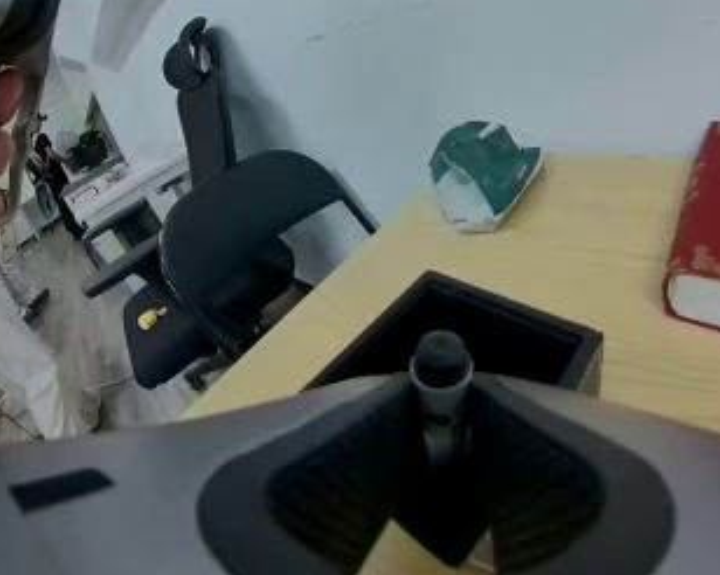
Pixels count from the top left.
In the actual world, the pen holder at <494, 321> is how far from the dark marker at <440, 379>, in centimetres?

5.2

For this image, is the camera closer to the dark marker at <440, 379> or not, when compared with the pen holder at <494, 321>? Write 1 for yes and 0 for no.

1

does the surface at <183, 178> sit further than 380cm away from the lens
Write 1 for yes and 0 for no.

0

